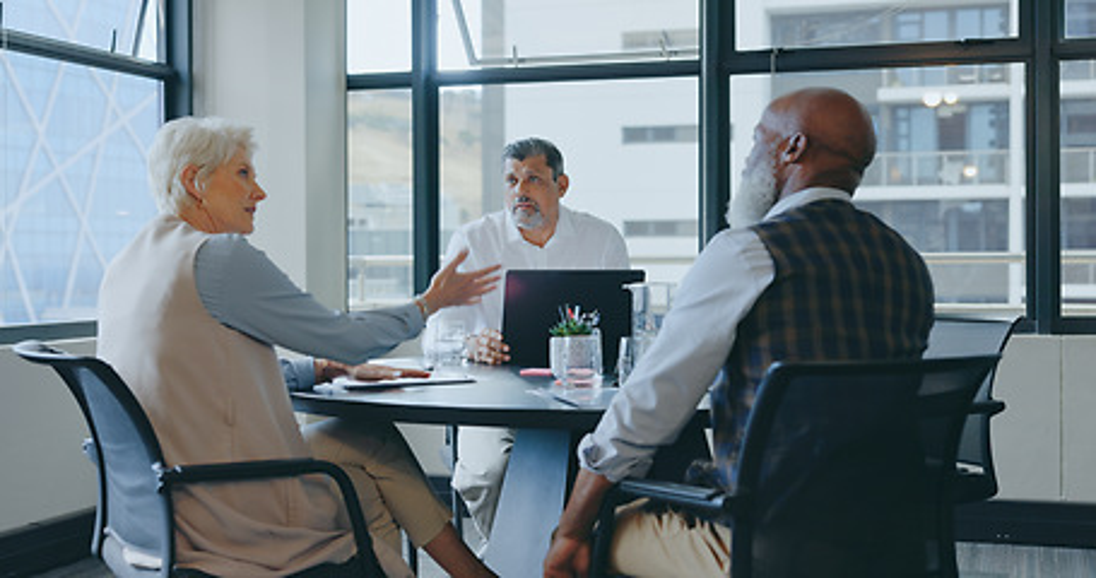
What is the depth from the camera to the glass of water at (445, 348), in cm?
294.1
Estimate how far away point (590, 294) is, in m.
2.842
